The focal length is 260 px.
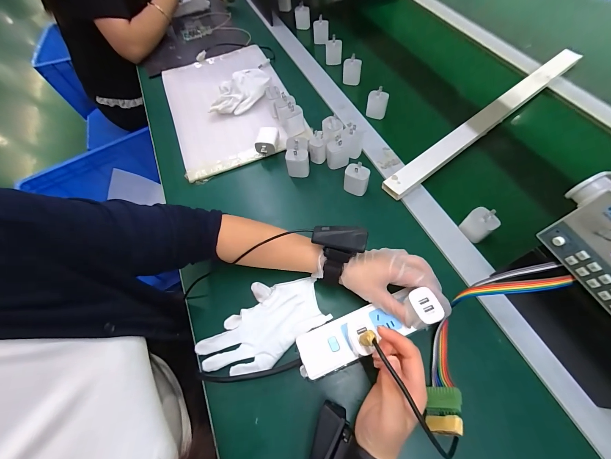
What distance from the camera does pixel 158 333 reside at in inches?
12.38

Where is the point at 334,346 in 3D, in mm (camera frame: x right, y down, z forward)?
(37, 151, 340)

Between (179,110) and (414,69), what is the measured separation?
0.699 metres

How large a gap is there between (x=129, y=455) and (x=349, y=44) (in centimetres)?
85.3

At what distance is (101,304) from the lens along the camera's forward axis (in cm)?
24.6

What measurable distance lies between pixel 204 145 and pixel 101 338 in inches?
33.57

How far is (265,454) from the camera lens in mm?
316

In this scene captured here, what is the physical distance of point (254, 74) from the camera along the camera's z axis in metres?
0.610

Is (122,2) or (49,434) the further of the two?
(122,2)

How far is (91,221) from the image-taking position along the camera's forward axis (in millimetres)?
256

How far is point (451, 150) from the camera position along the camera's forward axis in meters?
0.486

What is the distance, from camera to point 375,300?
0.343m

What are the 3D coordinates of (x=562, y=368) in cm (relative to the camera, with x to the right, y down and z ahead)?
(32.9, 17.8, 33.5)

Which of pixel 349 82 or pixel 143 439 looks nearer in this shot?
pixel 143 439

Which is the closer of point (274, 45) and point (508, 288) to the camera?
point (508, 288)

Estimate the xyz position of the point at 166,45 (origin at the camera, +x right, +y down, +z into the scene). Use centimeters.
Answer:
(-39.9, -52.7, 75.2)

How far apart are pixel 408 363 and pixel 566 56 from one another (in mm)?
771

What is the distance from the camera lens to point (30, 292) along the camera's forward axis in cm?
19.5

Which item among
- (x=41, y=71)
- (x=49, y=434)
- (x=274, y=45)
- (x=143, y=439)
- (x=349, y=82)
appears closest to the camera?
(x=49, y=434)

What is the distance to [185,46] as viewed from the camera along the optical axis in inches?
29.92

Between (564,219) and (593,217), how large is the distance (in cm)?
2.4

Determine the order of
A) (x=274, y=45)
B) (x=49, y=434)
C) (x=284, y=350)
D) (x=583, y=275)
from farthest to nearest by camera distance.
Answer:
1. (x=274, y=45)
2. (x=284, y=350)
3. (x=583, y=275)
4. (x=49, y=434)

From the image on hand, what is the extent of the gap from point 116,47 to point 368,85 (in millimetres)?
676
